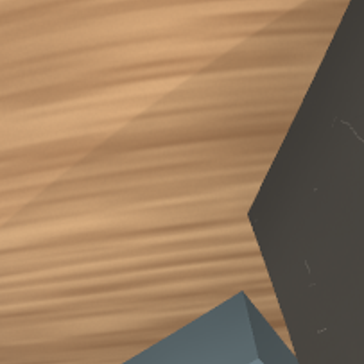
The camera's distance to point [67, 158] comes out to 12.3 cm.
Point [60, 60] lies at roughly 11.4 cm from the camera.
Of point [33, 40] and point [112, 332], the one sitting further away is point [112, 332].
Point [67, 158] and point [33, 40] sit about 3.1 cm from each other.
As far as I can tell, point [61, 171] is 12.4 cm from the camera.
